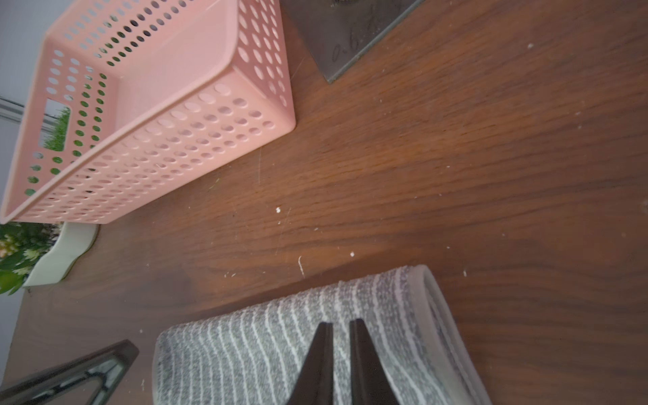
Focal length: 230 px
Prompt: Pixel [209, 174] is how far from the camera?
Response: 0.253 m.

Prompt: depth from camera for pixel [257, 149]
Response: 0.226 m.

Prompt: how far is it pixel [194, 34] to pixel [216, 333]
Response: 0.354 m.

Prompt: What distance separates pixel [534, 297] from pixel [379, 336]?
Response: 0.080 m.

Prompt: Report the depth value at pixel [379, 336].
Response: 0.115 m.

Prompt: Can you measure pixel [209, 174] to pixel [257, 149]?
Response: 0.071 m.

Prompt: Camera-to-pixel [216, 333] range?
Response: 0.178 m.

